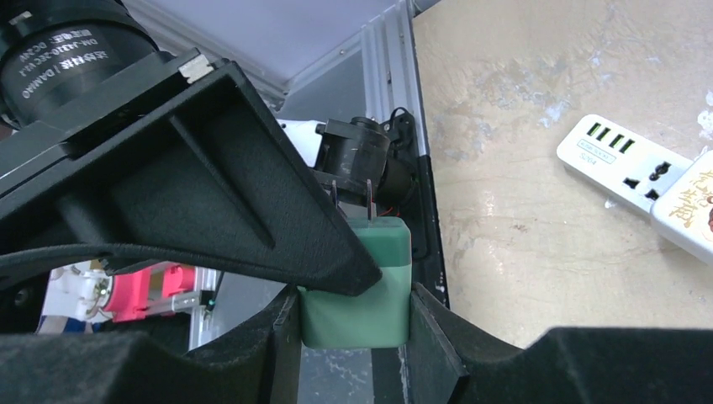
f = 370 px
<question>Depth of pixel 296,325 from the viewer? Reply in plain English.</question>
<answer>The camera depth at pixel 296,325 is 4.6 in.</answer>
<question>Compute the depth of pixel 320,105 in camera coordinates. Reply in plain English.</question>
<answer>Looking through the camera, pixel 320,105 is about 25.2 in away.</answer>
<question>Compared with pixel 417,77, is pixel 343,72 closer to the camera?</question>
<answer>no</answer>
